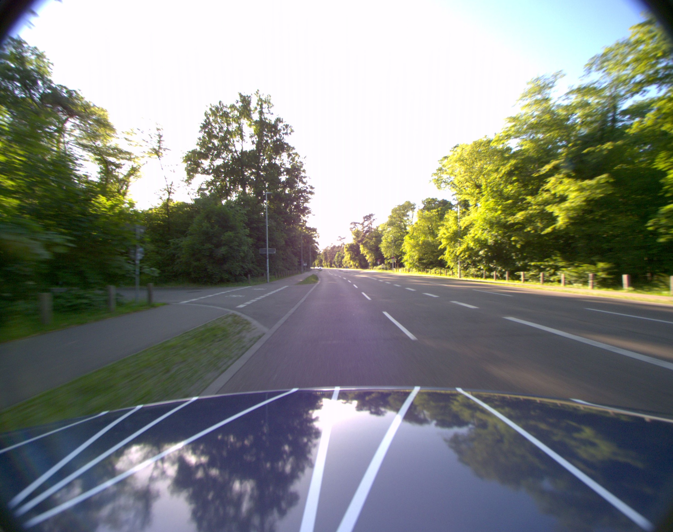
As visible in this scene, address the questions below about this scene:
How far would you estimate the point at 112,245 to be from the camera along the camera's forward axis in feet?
29.1

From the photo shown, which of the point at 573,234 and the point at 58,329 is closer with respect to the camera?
the point at 58,329

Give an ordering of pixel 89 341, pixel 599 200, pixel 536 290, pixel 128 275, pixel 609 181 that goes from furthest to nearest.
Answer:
1. pixel 599 200
2. pixel 609 181
3. pixel 536 290
4. pixel 128 275
5. pixel 89 341

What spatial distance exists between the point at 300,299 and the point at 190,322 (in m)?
5.72

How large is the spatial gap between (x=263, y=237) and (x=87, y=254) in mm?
17741

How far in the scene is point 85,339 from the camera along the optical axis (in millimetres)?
5473

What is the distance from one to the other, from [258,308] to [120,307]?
5005mm

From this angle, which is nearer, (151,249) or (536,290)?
(536,290)

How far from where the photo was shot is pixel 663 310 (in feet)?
22.7

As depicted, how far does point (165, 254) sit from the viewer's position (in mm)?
19373

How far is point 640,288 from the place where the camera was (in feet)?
40.5

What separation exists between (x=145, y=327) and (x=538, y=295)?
14608 millimetres

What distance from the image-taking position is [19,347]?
4931mm

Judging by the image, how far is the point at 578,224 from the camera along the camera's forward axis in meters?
15.2

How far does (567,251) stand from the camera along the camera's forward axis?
56.3ft

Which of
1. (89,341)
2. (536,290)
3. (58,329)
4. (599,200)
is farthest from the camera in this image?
(599,200)

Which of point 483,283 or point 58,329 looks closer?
point 58,329

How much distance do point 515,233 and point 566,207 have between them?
12.9 ft

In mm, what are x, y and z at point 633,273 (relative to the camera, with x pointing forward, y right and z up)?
(14259, 17870, -300)

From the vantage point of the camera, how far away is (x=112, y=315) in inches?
295

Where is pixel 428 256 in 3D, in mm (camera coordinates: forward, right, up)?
(38635, 14856, 1919)

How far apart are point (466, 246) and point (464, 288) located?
14.0m

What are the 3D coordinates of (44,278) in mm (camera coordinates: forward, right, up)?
(7659, -9525, -305)
